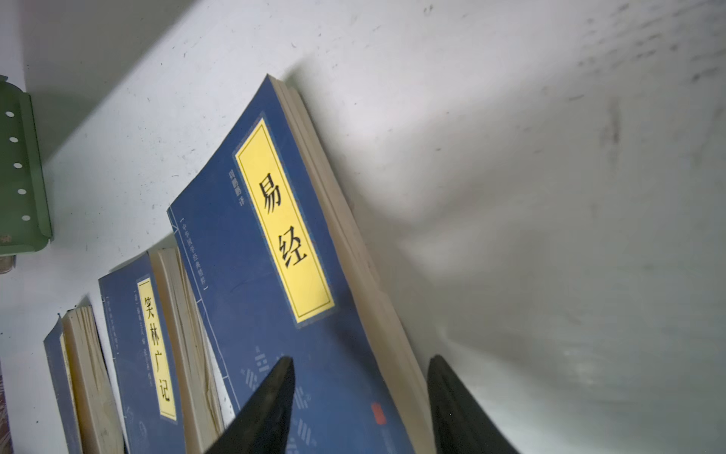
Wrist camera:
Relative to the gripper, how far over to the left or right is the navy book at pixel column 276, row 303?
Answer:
4.3 centimeters to the left
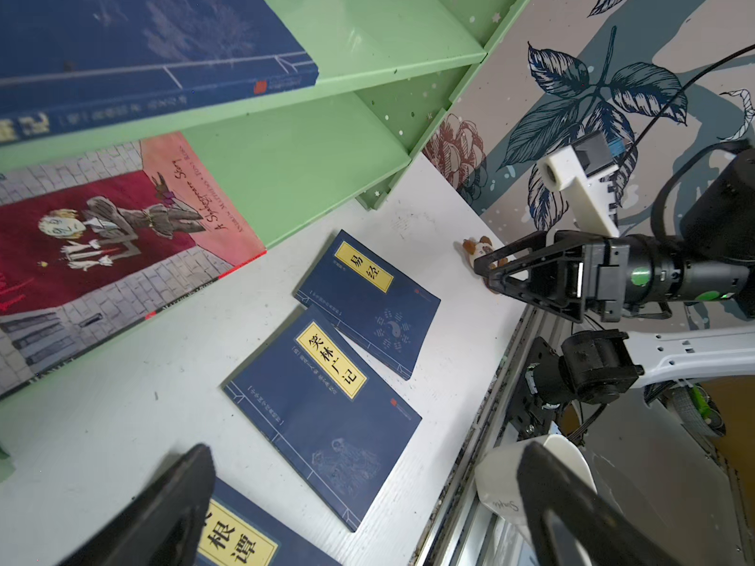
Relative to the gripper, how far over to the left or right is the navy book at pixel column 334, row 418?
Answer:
3.1 centimeters to the left
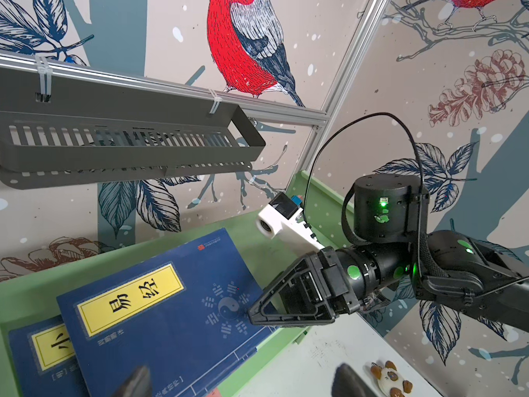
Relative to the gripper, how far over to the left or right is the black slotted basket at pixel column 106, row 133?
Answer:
20.2 centimeters to the left
